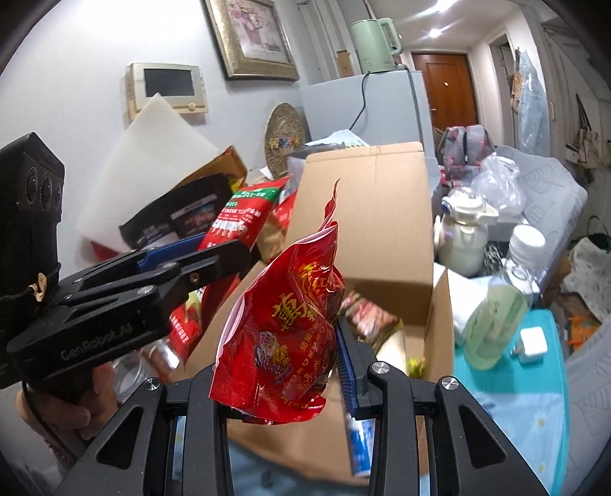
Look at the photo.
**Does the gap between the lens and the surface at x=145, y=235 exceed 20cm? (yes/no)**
Yes.

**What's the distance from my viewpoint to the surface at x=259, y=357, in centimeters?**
7.9

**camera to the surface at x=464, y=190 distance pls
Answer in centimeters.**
32.0

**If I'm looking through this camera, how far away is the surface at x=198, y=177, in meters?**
0.323

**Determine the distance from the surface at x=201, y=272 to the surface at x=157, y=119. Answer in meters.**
0.494

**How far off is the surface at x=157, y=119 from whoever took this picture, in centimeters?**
37.5

